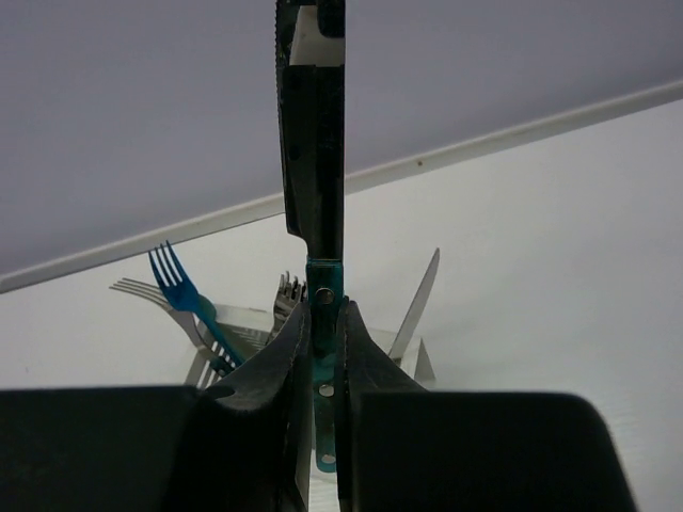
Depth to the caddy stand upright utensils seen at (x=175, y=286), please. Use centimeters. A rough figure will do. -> Roughly 32 cm.
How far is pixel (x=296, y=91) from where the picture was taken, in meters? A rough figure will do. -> Pixel (x=296, y=91) sits about 0.11 m away.
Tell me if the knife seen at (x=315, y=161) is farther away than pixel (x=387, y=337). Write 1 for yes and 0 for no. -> 0
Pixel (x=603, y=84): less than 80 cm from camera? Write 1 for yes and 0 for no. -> 1
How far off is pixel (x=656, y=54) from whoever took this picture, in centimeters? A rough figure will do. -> Roughly 47 cm.
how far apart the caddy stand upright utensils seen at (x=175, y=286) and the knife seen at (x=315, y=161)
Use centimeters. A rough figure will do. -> Just about 24 cm.
